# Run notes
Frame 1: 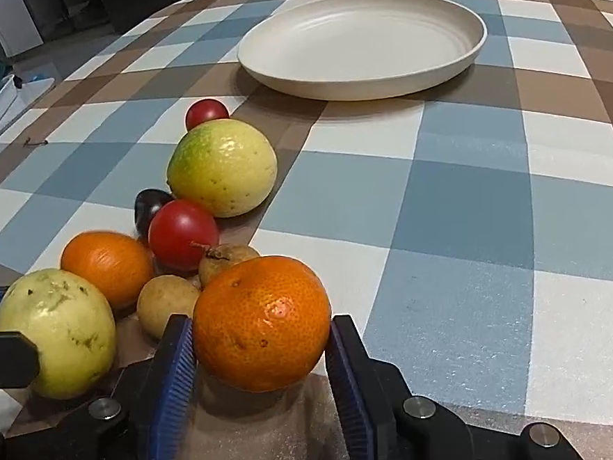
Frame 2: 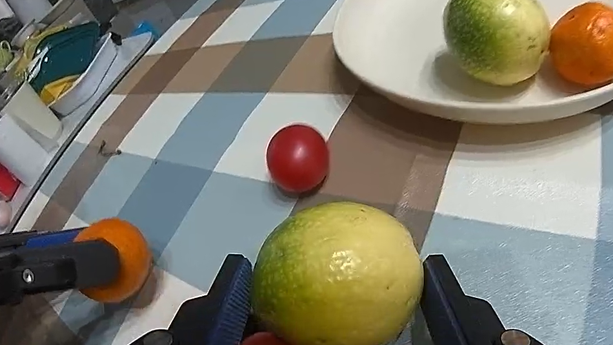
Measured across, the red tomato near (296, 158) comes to 2.9cm.
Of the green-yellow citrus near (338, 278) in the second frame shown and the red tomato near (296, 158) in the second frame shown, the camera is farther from the red tomato.
